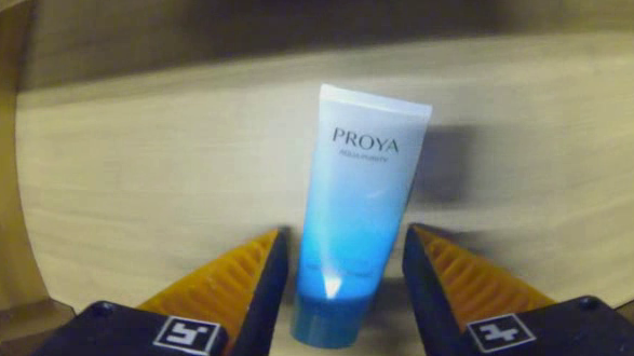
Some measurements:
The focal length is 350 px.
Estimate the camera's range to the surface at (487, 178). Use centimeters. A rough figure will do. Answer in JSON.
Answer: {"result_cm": 15}
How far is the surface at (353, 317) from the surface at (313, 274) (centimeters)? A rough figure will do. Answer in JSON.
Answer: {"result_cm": 3}
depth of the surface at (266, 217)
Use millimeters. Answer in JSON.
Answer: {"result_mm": 166}
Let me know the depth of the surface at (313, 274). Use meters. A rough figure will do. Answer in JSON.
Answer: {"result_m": 0.13}
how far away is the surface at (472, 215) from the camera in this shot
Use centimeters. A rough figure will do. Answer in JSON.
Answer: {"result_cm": 15}
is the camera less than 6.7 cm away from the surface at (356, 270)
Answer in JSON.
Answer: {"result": false}
